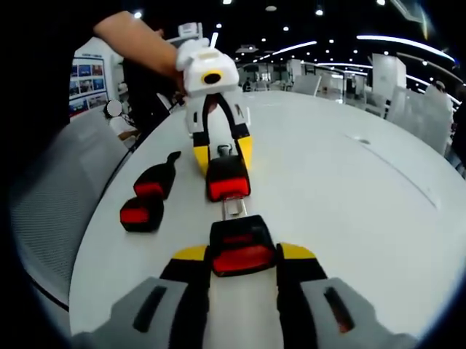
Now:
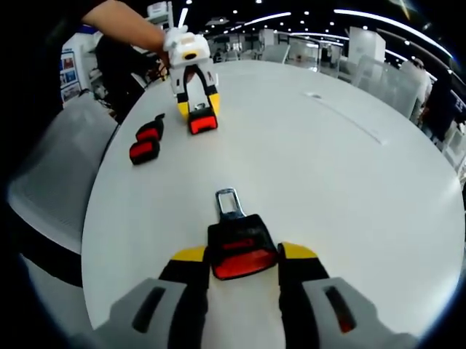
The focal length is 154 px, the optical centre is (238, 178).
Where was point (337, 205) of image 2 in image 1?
out of view
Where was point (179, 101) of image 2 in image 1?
[195, 144]
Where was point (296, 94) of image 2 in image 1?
[342, 138]
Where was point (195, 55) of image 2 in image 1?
[219, 77]
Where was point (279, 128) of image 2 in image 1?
[335, 198]
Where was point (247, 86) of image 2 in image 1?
[284, 123]
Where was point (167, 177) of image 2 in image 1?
hidden
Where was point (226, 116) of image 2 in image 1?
[261, 170]
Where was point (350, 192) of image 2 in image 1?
out of view
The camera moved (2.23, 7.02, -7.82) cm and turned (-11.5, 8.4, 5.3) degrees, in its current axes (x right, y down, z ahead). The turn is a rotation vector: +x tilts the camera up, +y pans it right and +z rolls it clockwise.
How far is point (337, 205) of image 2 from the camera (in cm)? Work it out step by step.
Same point in image 1: out of view, so can't triangulate
Estimated depth ~ 14.9 cm
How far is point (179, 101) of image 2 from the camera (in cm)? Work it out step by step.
Same point in image 1: (195, 144)
Lens distortion: too large to triangulate
Estimated depth ~ 25.7 cm
